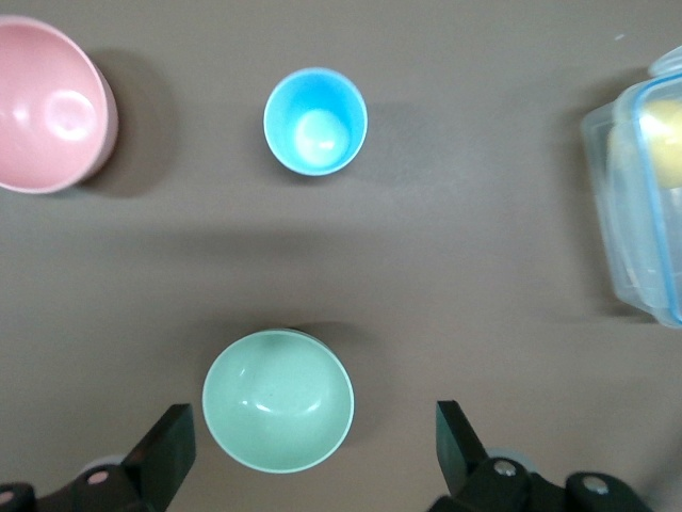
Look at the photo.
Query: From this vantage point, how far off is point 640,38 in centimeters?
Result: 37.0
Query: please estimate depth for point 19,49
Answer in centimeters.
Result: 35.0
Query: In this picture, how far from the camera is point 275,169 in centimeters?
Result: 39.0
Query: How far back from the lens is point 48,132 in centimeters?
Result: 37.8
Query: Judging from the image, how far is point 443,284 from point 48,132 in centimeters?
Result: 39.7
